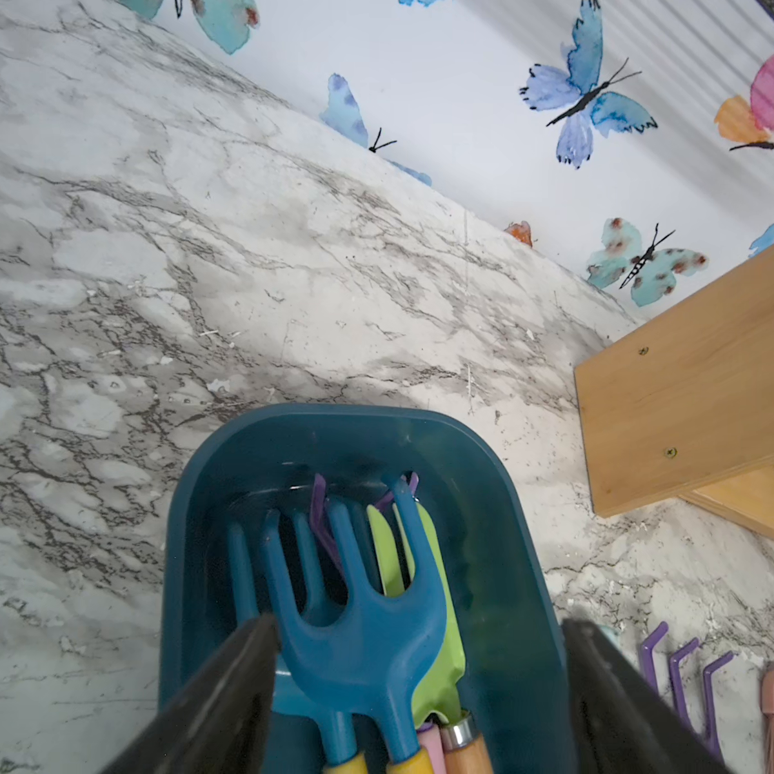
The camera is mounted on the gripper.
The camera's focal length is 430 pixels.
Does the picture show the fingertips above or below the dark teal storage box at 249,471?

below

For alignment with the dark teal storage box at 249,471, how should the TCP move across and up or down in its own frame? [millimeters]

left by 83, down by 43

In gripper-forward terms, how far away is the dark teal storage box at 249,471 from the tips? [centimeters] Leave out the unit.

11.5

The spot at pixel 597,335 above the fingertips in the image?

yes

